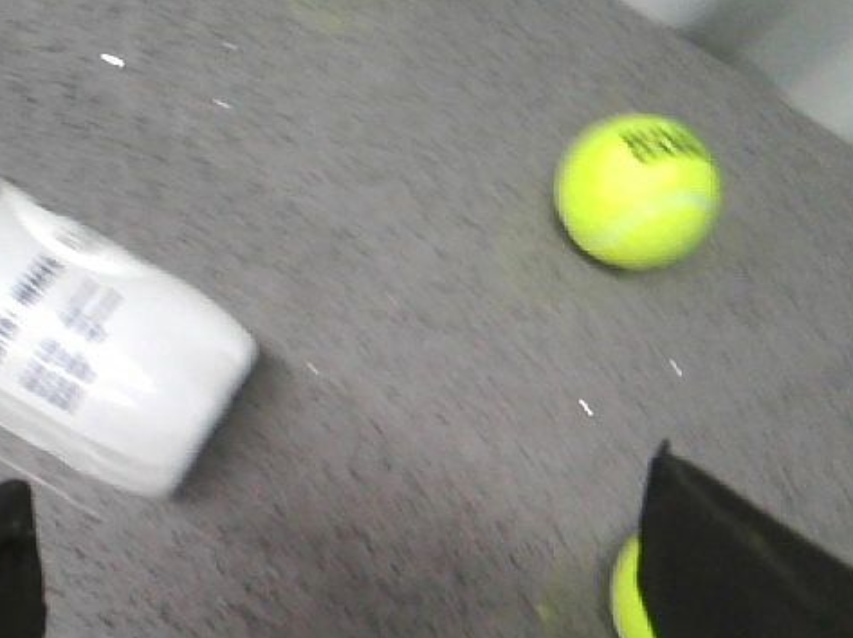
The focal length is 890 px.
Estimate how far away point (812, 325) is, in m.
0.45
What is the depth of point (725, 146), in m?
0.48
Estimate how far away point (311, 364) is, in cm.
37.1
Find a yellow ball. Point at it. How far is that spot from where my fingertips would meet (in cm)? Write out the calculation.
Where the fingertips would meet: pixel (347, 534), depth ≈ 11.7 cm
Yellow ball: pixel (637, 186), depth ≈ 37.5 cm
Forward = object depth - fingertip depth = 37.5 - 11.7 = 25.8 cm
Right of the fingertips ≈ 12.9 cm
Down from the fingertips ≈ -7.6 cm
Total distance = √(forward² + right² + down²) = √(25.8² + 12.9² + (-7.6)²) = 29.8 cm
